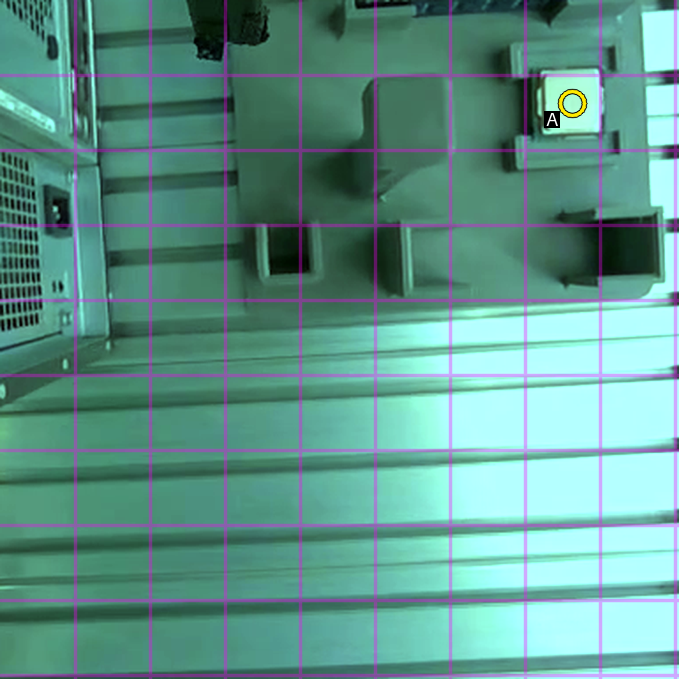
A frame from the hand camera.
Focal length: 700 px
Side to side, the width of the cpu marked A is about 3.4 cm.
